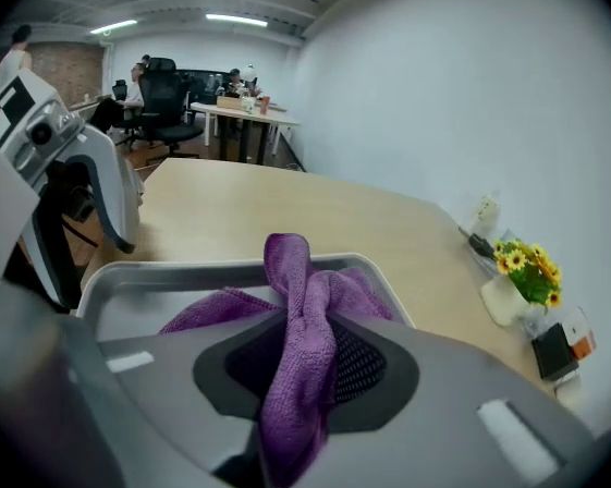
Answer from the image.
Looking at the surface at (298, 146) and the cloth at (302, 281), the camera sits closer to the cloth at (302, 281).
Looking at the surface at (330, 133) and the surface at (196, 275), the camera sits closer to the surface at (196, 275).
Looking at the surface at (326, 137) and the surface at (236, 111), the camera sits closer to the surface at (236, 111).
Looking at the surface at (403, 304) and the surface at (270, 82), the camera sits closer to the surface at (403, 304).
